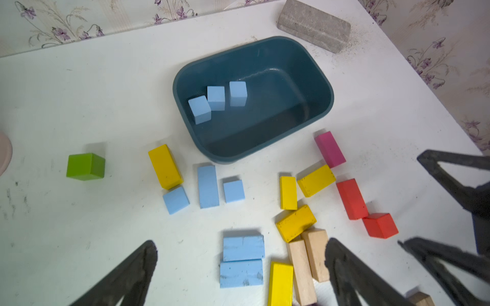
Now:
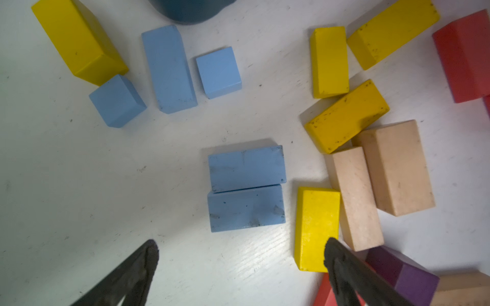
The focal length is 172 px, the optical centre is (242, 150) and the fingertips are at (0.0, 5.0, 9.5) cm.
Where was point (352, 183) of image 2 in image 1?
[299, 261]
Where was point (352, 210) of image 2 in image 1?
[299, 278]
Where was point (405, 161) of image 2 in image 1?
[322, 251]
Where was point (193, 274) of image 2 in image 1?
out of view
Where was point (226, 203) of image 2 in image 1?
[230, 268]
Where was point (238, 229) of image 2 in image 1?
[235, 287]
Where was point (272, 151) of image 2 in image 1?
[258, 238]
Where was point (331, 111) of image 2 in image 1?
[288, 219]
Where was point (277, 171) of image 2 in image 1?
[260, 250]
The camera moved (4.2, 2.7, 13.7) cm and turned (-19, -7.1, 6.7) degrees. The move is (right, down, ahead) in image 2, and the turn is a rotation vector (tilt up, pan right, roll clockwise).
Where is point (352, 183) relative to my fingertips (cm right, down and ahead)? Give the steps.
In image 1: (299, 261)
Lens distortion: small
Corrected for the turn = (299, 261) rotated by (19, 7.1, -6.7) degrees = (323, 188)
Shift in x = 323 - 352 = -29 px
Pixels from centre = 323 - 242 = 81 px
Depth = (focal length × move right - pixels from centre × move ahead) / shift = (172 × 4.2 - 81 × 13.7) / (-29) = (722.4 - 1109.7) / (-29) = -387.3 / (-29) = 13.4 cm
Right of the camera ≈ 8.6 cm
Down from the camera ≈ 2.4 cm
From the fingertips = (right, down, depth) - fingertips = (8.6, 2.4, 13.4) - (0.0, 5.0, 9.5) = (8.6, -2.6, 3.9) cm
Is that point where the fingertips would close? no
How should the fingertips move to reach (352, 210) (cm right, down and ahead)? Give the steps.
In image 1: (299, 278)
Lens distortion: small
Corrected for the turn = (299, 278) rotated by (19, 7.1, -6.7) degrees = (323, 201)
Shift in x = 323 - 352 = -29 px
Pixels from centre = 323 - 242 = 81 px
Depth = (focal length × move right - pixels from centre × move ahead) / shift = (172 × 4.2 - 81 × 13.7) / (-29) = (722.4 - 1109.7) / (-29) = -387.3 / (-29) = 13.4 cm
Right of the camera ≈ 8.6 cm
Down from the camera ≈ 4.4 cm
From the fingertips = (right, down, depth) - fingertips = (8.6, 4.4, 13.4) - (0.0, 5.0, 9.5) = (8.6, -0.6, 3.9) cm
Is that point where the fingertips would close? no
